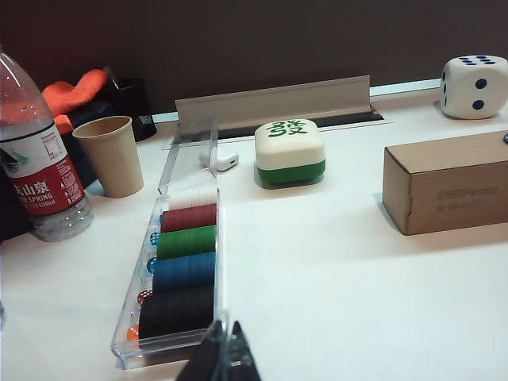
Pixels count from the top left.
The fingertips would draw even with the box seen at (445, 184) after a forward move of 224 mm.
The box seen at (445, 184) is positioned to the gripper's right.
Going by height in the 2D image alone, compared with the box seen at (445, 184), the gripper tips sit lower.
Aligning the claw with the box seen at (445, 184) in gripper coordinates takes 173 mm right and 73 mm down.
